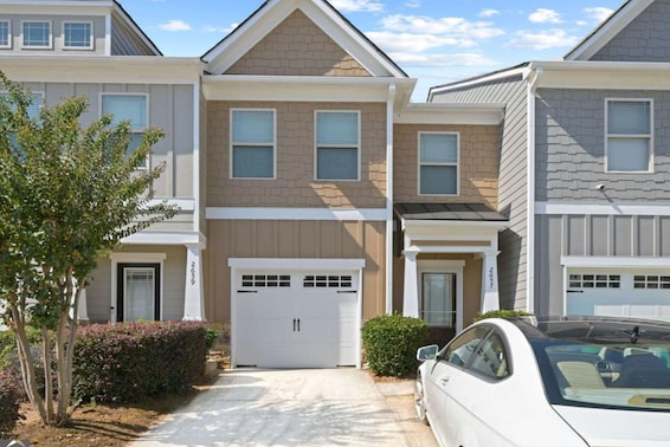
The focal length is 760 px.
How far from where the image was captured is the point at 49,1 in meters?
16.5

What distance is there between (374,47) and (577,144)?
177 inches

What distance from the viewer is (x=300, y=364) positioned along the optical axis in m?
15.6

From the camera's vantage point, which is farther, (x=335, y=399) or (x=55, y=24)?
(x=55, y=24)

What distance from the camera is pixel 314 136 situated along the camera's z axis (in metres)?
15.6

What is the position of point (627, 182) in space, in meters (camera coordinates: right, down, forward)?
(5.80, -0.81, 15.00)

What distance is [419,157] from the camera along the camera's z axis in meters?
16.7

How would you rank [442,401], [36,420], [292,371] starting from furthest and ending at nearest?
[292,371]
[36,420]
[442,401]

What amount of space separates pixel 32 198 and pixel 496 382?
5.50 metres

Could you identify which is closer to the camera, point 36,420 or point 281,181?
point 36,420

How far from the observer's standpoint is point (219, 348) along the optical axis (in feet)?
50.2

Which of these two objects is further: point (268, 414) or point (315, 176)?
point (315, 176)

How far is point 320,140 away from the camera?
15.7 m

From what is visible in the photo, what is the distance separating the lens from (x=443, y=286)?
54.6 feet

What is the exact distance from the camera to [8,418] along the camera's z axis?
6944 millimetres

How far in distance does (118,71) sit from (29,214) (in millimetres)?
7289

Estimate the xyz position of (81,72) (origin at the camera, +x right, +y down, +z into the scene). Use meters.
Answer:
(-4.98, -2.96, 14.79)

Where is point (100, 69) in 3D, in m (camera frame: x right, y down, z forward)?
(-4.61, -3.03, 14.79)

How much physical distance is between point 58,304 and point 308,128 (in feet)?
26.5

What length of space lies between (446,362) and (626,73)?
10.0 m

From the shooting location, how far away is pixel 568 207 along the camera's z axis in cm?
1492

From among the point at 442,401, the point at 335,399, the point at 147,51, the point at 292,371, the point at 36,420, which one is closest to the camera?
the point at 442,401

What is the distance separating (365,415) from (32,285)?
4442 mm
